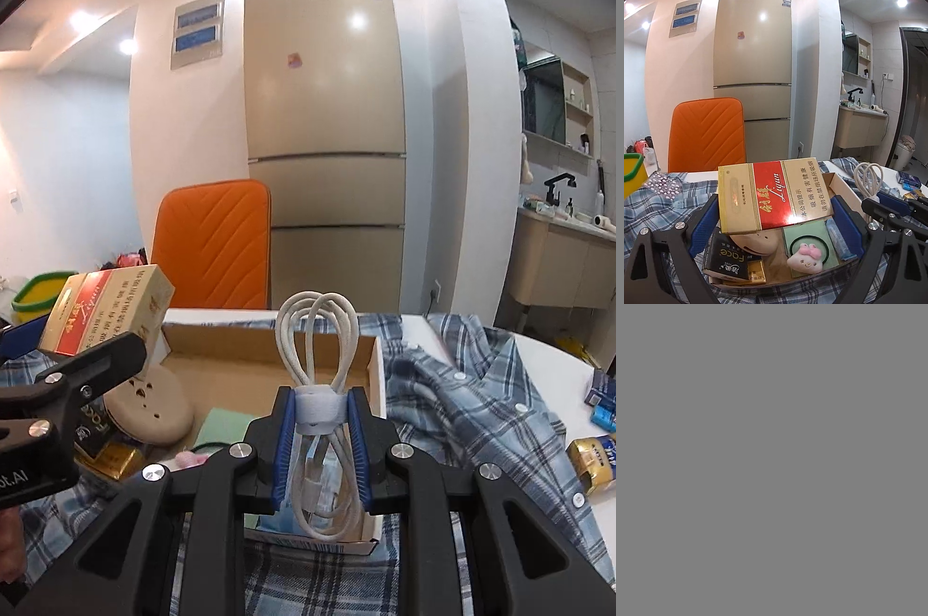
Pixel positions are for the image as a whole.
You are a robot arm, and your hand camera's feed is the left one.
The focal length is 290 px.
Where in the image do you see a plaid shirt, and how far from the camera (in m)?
(473, 378), 0.244 m

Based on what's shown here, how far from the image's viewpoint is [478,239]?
3.153 ft

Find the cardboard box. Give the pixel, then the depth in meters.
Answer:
(227, 350), 0.294 meters

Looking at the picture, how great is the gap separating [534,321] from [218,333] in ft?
6.455

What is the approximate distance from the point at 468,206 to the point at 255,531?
1.121 m

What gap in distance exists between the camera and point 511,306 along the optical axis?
1.428 m

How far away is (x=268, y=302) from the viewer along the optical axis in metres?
0.556

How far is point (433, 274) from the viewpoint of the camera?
1.341m

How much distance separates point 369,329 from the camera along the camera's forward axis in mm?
356

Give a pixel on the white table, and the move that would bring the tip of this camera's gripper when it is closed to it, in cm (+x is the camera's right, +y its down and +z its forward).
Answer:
(535, 360), offset (26.7, 2.0, 14.0)

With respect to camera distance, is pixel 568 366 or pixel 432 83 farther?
pixel 432 83

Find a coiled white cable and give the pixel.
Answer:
(317, 332)

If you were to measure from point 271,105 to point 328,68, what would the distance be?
223 mm

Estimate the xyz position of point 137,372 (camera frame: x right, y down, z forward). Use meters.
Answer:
(-0.075, 0.027, 0.109)

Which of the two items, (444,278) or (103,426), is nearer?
(103,426)

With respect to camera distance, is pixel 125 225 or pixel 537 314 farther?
pixel 125 225

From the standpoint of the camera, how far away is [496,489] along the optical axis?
0.170 feet

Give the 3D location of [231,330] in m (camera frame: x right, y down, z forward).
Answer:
(-0.077, 0.022, 0.286)

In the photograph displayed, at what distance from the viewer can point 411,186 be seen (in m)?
1.324

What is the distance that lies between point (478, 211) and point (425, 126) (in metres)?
0.599

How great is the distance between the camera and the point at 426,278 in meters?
1.466
